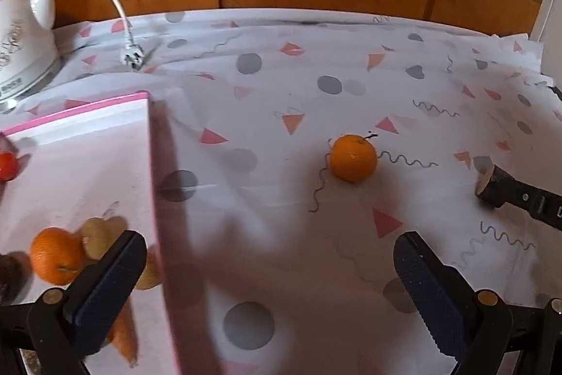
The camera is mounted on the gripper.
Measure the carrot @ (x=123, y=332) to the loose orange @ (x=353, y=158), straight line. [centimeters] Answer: 21.0 cm
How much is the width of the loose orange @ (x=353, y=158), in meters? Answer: 0.043 m
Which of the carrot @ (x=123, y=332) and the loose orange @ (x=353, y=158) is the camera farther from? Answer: the loose orange
